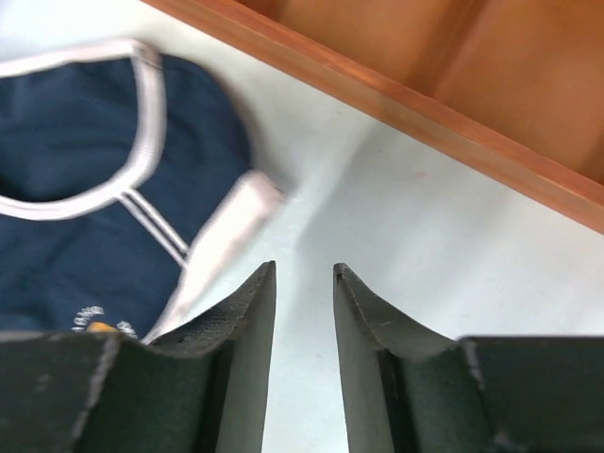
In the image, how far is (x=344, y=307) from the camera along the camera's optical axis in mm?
103

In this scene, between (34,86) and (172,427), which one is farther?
(34,86)

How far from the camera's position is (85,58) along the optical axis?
18.9 centimetres

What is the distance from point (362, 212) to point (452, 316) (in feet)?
0.228

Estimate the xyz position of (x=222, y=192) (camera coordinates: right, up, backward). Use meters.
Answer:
(-0.043, 0.019, -0.188)

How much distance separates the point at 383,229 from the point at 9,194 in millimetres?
203

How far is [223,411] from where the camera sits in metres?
0.060

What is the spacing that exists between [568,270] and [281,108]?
6.30 inches

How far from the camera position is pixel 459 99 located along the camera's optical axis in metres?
0.167

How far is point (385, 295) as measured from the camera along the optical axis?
0.617 ft

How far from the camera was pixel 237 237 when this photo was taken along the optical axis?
0.193 meters

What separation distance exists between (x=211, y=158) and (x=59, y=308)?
124 millimetres

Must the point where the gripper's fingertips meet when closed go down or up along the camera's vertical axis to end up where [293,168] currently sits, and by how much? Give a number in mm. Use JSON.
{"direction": "up", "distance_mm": 47}

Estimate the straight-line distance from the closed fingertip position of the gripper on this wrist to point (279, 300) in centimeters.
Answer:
5.2

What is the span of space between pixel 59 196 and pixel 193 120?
0.089 metres

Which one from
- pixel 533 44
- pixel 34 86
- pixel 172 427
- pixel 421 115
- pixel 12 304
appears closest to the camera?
pixel 172 427

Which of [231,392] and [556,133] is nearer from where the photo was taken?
[231,392]

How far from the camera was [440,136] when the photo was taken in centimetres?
14.8

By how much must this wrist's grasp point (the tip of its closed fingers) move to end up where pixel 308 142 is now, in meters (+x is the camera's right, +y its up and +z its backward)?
(0.002, 0.060, -0.034)

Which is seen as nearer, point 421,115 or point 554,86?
point 421,115

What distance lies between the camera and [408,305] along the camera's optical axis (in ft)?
0.615

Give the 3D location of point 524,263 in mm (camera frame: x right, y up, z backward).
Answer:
(106, -17, -178)

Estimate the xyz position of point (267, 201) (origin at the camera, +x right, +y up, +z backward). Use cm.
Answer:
(-2.0, 1.4, -18.9)

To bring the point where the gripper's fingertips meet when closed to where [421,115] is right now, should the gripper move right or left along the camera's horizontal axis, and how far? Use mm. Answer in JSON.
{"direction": "right", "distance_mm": 43}

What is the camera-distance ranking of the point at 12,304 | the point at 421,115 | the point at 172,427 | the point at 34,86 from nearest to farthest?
the point at 172,427
the point at 421,115
the point at 34,86
the point at 12,304

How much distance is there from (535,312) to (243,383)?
0.165m

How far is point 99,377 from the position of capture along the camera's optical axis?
0.106 feet
